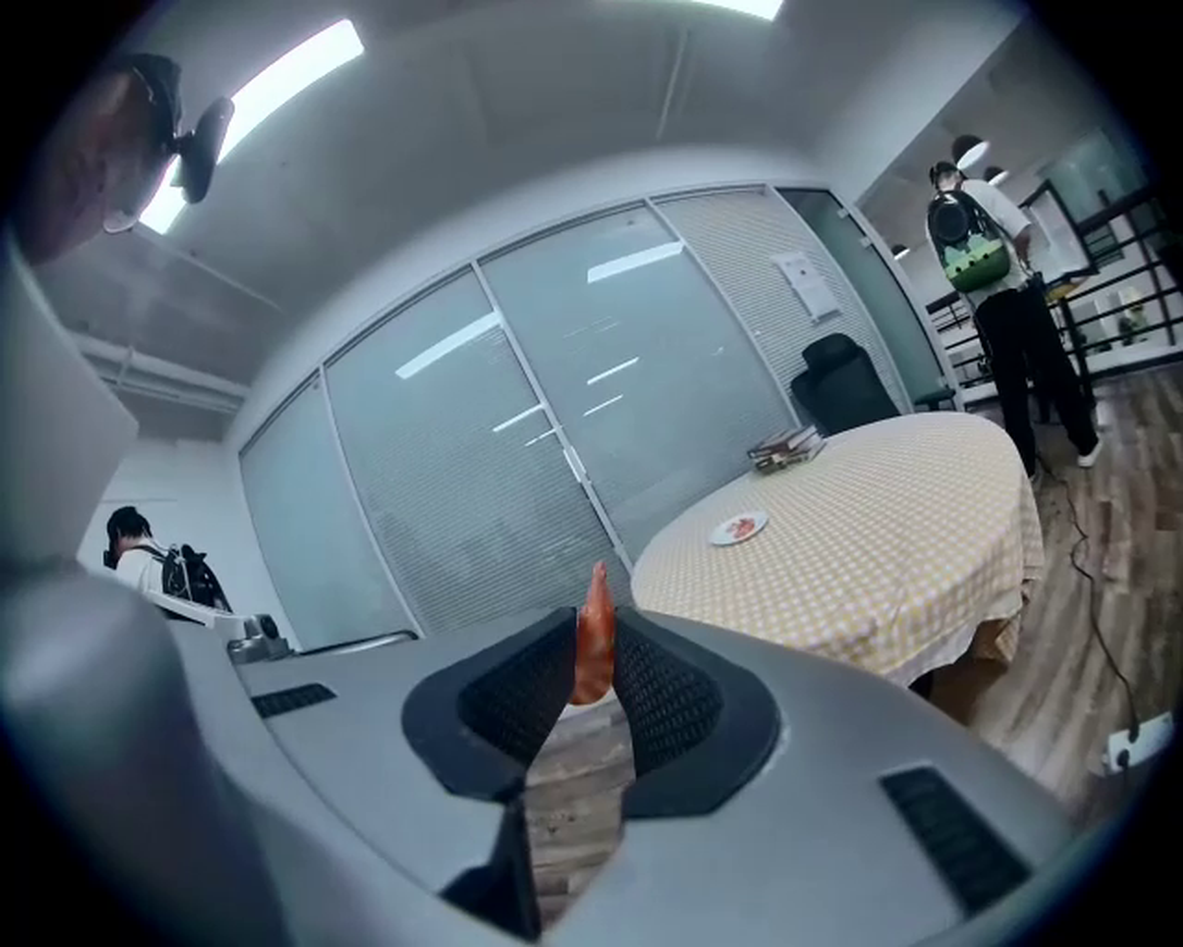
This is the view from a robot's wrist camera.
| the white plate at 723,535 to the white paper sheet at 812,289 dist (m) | 1.75 |
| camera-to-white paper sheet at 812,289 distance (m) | 1.28 |
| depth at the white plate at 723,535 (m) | 0.66 |
